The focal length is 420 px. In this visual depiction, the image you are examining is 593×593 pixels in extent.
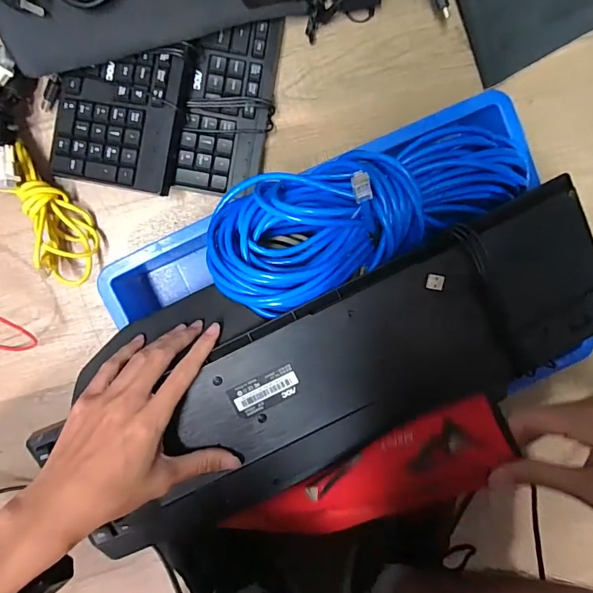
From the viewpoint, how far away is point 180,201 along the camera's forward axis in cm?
47.4

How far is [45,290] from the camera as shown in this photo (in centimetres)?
47.1

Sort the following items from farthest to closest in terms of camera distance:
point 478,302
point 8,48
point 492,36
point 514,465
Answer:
point 492,36 → point 8,48 → point 478,302 → point 514,465

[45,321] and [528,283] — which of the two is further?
[45,321]

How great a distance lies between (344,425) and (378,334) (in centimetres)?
8.3

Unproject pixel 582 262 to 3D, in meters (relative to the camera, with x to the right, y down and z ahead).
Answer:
(0.246, -0.029, 0.367)

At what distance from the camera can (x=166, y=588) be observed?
20.42 inches

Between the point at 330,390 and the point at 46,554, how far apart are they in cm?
22.9

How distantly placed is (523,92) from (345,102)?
0.673 ft

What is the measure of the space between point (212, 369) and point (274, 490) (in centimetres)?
11.8

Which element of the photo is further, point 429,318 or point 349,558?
point 349,558

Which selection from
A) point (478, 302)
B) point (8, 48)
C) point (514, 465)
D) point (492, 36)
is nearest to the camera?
point (514, 465)

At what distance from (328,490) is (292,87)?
1.351 feet

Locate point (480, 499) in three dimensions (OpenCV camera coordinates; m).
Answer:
(0.245, 0.271, 0.561)

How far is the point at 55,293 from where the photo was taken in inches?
18.60

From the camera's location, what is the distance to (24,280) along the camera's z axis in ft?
1.526

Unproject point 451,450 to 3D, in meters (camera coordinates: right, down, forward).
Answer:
(0.107, 0.107, 0.291)

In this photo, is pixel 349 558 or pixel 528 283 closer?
pixel 528 283

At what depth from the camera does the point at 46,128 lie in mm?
455

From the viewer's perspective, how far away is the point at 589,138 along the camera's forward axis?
0.507 meters

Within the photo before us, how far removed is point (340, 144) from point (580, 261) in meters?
0.265

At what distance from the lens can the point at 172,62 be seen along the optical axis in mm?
412

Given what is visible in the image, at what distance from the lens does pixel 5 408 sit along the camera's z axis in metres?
0.479
